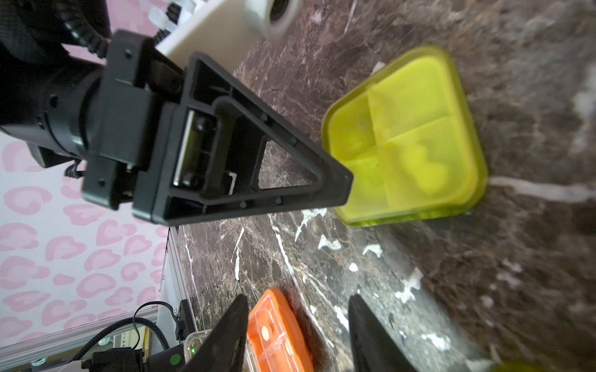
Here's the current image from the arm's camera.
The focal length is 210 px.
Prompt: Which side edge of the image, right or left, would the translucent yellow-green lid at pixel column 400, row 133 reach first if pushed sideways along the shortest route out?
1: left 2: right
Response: 2

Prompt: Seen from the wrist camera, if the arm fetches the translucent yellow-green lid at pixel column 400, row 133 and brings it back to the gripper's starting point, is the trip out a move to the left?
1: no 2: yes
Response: 1

